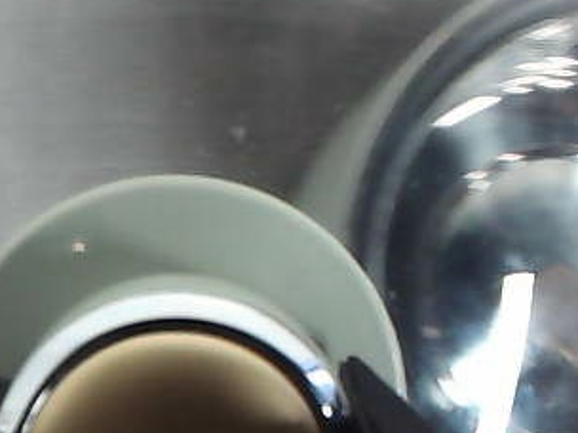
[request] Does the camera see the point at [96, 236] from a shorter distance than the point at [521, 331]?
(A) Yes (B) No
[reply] (A) Yes
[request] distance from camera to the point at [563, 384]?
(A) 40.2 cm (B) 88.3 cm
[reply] (A) 40.2 cm
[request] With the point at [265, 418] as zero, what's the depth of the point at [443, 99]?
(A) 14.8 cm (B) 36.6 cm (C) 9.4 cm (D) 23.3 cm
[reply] (D) 23.3 cm
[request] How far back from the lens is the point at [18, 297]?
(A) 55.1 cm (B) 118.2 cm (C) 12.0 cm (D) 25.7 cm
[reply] (C) 12.0 cm
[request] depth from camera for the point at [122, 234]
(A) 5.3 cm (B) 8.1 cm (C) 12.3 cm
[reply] (C) 12.3 cm
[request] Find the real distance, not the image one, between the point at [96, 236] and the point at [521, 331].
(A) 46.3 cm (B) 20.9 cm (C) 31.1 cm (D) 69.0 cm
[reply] (C) 31.1 cm
